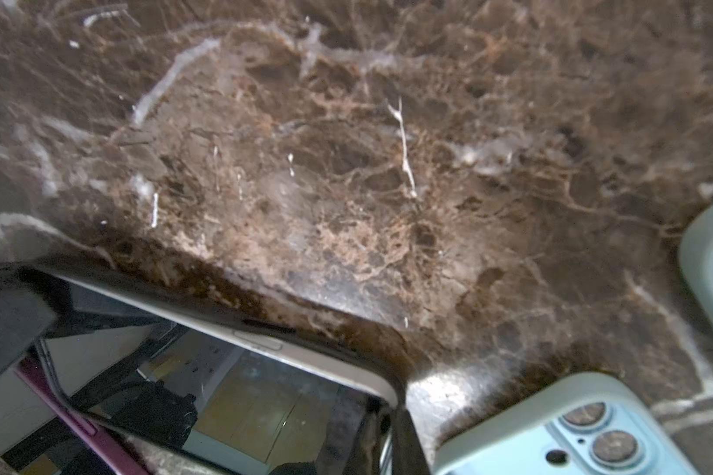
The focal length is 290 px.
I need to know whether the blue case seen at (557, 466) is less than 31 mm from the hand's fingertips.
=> no
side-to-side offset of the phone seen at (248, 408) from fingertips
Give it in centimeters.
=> 5.3 cm left
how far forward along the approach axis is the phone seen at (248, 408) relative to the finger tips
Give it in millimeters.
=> 16 mm
